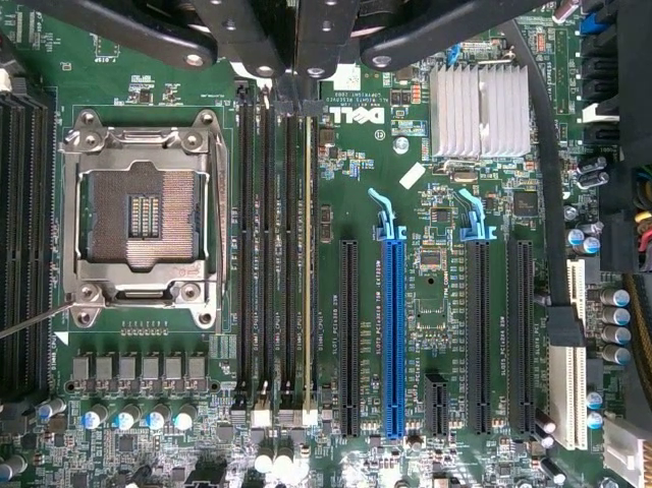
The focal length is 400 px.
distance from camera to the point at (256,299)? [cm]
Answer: 18.7cm.
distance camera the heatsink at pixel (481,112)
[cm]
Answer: 18.7cm.
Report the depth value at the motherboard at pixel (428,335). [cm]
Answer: 19.1cm.
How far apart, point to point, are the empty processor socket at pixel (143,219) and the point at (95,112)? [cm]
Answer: 5.6cm.
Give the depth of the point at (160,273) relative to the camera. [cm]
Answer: 18.2cm.
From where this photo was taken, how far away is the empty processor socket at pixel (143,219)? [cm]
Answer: 18.6cm.
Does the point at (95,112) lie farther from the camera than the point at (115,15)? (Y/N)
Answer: Y.
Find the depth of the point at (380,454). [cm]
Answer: 18.9cm.
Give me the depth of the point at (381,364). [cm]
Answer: 18.9cm.
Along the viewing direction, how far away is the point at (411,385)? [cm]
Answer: 19.0cm.
